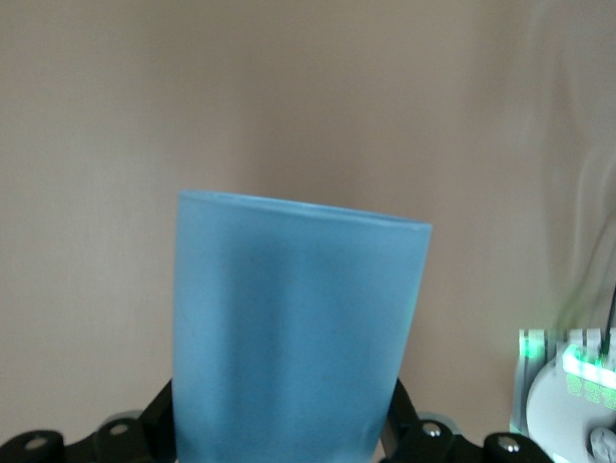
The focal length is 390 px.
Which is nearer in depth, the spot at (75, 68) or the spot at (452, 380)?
the spot at (75, 68)
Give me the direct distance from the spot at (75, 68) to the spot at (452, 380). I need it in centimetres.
58.3 centimeters
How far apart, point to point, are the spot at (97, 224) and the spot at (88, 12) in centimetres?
22.0 centimeters
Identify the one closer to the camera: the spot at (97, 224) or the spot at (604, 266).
the spot at (97, 224)
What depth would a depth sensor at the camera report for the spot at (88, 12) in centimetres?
40.3 centimeters
